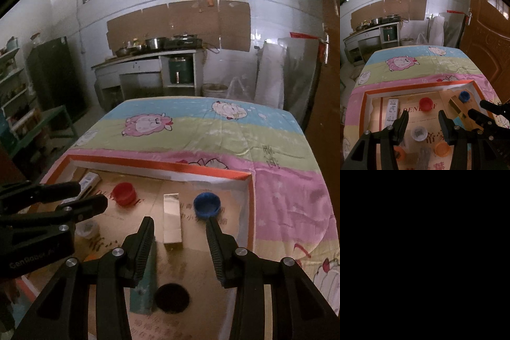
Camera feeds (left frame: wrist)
* **the gold box at (172, 217) width:** 1.8 cm.
* **depth to the gold box at (172, 217):** 16.0 cm.
* **camera proximity the blue cap at (206, 205) vs the black cap at (172, 297):** The black cap.
